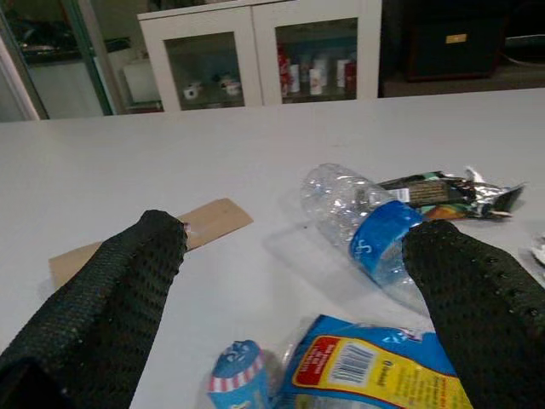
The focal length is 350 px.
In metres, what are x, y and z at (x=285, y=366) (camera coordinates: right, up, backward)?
(0.008, -0.084, -0.173)

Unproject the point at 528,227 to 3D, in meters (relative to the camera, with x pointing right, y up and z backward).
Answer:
(0.193, -0.020, -0.255)

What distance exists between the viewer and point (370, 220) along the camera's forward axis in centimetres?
21.2

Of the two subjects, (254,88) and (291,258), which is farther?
(254,88)

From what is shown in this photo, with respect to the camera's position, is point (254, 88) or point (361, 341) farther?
point (254, 88)

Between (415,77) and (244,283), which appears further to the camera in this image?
(415,77)

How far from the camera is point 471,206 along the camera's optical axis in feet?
0.861

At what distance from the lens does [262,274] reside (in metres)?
0.246

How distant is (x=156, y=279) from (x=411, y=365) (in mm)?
122

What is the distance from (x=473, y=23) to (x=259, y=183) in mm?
847

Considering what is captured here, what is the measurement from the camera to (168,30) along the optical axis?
3.263 ft

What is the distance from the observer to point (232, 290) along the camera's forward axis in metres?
0.236

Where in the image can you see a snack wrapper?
(375, 365)

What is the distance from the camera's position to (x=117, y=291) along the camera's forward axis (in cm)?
6.5

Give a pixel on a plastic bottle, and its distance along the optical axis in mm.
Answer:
[362, 216], 217 mm

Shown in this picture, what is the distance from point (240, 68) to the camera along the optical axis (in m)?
1.014

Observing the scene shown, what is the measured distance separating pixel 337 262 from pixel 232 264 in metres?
0.079

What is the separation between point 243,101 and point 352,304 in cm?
95.5

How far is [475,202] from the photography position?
262 mm
